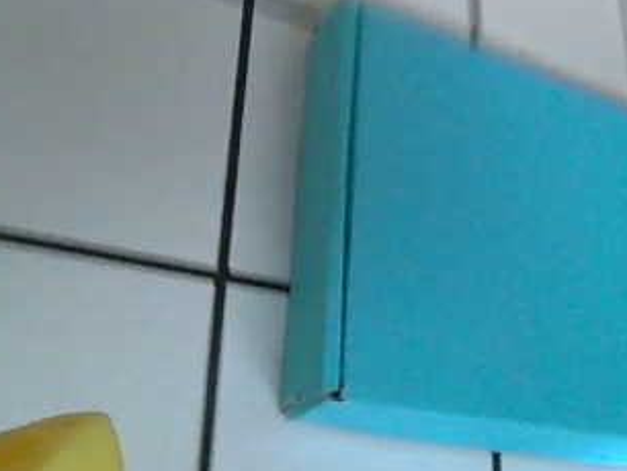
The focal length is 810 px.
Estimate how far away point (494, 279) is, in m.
0.252
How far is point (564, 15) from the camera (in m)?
0.376
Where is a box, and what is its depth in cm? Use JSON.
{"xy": [523, 267], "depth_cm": 26.1}
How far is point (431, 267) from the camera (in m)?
0.241
